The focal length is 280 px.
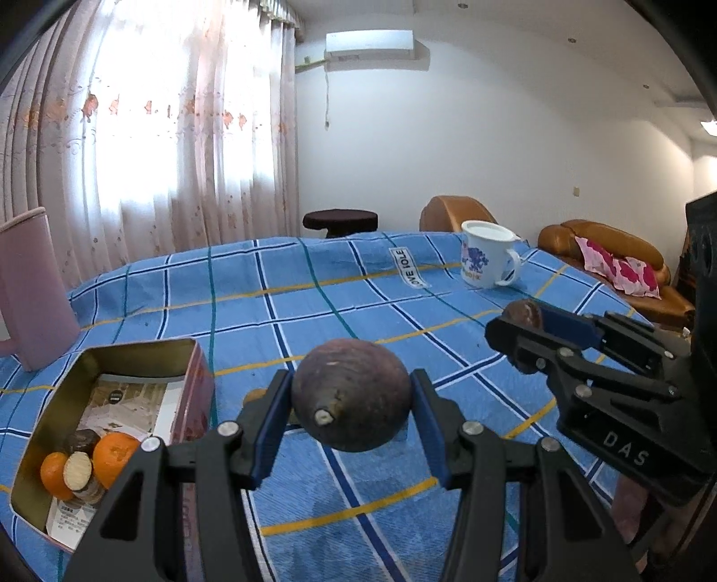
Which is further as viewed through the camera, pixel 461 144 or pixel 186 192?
pixel 461 144

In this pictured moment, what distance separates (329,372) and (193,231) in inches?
56.49

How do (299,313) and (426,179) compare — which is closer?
(299,313)

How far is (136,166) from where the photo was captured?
2.639 feet

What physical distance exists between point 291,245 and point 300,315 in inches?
5.59

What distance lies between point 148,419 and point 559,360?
28.3cm

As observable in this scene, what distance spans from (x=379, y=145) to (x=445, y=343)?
2436mm

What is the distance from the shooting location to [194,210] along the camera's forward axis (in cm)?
117.4

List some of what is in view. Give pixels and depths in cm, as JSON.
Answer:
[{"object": "open pink tin", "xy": [197, 385], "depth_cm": 17.9}, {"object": "blue checked tablecloth", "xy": [314, 291], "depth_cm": 39.3}, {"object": "large round purple fruit", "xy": [352, 401], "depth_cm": 9.1}]

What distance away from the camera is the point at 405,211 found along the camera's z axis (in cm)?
241.2

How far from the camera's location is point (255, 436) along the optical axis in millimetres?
73

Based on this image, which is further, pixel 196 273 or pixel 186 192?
pixel 186 192

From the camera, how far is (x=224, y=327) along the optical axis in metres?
0.309

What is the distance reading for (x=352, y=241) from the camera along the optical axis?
17.69 inches

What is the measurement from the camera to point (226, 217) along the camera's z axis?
1.513m

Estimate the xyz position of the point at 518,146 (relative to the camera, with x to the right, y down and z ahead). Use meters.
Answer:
(1.605, -1.534, 1.929)

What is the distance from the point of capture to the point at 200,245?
125.8 cm

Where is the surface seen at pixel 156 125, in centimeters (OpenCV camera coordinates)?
(-90.6, -84.1, 81.9)
